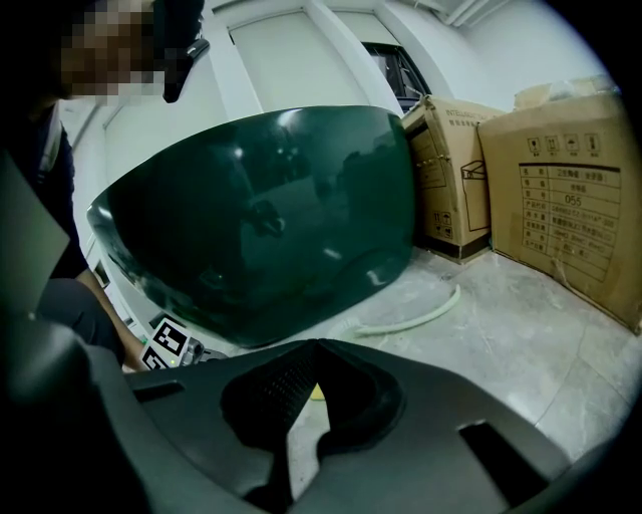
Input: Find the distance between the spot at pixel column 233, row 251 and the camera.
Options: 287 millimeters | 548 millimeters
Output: 287 millimeters
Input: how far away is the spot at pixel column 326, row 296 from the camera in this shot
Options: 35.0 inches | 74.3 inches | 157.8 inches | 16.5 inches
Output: 16.5 inches
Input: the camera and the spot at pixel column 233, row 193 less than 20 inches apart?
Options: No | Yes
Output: Yes
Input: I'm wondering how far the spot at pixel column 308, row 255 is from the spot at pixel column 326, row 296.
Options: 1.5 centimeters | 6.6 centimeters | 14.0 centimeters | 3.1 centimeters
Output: 14.0 centimeters
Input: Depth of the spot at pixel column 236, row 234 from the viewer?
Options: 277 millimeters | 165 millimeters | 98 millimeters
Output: 277 millimeters
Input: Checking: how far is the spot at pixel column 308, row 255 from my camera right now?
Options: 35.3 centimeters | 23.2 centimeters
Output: 35.3 centimeters
